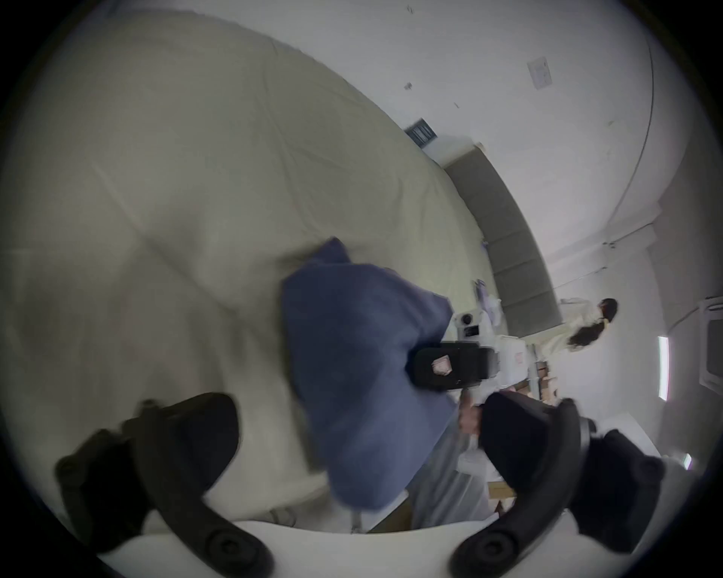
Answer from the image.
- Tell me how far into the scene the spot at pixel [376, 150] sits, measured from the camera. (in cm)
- approx. 41 centimeters
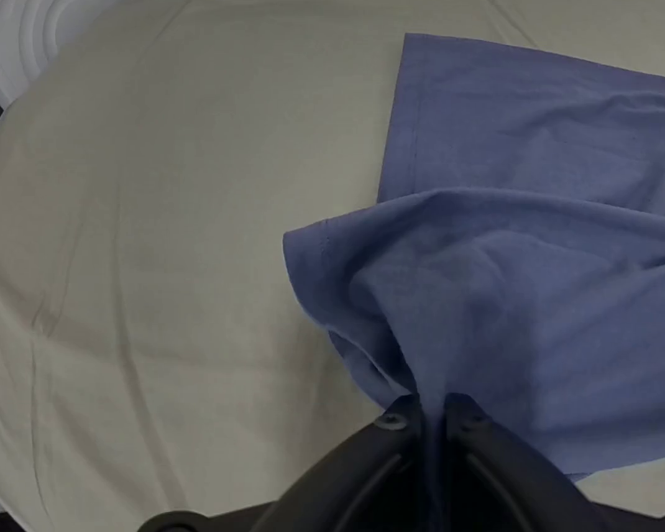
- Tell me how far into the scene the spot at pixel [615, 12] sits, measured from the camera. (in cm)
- approx. 29 centimeters
